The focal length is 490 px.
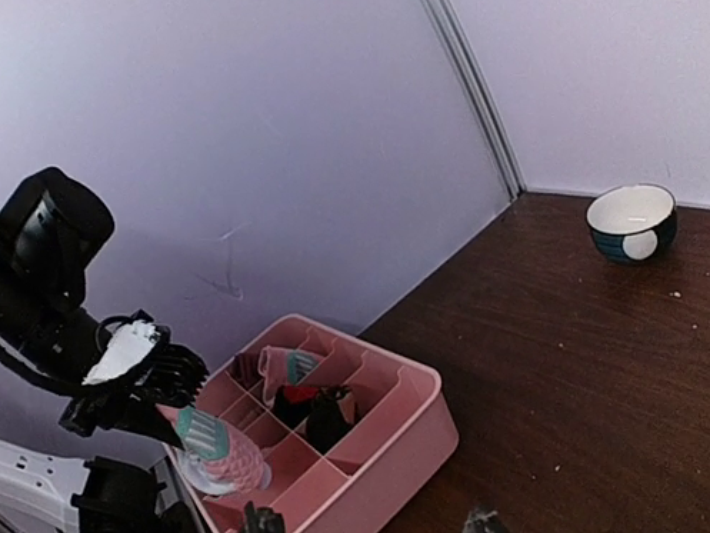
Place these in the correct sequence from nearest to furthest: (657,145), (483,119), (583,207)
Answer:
(657,145) → (583,207) → (483,119)

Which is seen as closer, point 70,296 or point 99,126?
point 70,296

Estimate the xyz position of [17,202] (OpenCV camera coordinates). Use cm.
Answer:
(-22.7, -4.4, 27.0)

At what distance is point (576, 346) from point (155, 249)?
51.2cm

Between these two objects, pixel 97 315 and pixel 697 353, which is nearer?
pixel 697 353

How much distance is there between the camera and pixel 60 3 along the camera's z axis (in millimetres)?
466

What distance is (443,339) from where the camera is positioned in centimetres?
58.1

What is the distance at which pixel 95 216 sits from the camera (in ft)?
0.95

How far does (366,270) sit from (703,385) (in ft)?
1.65

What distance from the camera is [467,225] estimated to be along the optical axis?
822 mm

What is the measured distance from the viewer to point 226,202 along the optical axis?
62.2 cm

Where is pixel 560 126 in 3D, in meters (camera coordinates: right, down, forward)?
(0.320, -0.219, 0.689)

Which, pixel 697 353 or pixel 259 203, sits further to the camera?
pixel 259 203

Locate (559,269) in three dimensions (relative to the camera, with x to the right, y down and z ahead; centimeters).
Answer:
(26.1, 0.3, 58.4)

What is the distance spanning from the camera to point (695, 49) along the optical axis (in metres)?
0.44

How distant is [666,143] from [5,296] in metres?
0.74

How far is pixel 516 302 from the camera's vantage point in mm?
572

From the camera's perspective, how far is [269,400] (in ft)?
1.73

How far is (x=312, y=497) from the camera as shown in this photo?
39.2cm

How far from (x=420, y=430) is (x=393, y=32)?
1.941 ft

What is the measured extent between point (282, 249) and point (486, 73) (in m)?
0.44

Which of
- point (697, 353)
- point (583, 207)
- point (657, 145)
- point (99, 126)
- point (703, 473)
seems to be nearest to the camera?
point (703, 473)

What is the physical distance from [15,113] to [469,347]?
0.62 metres
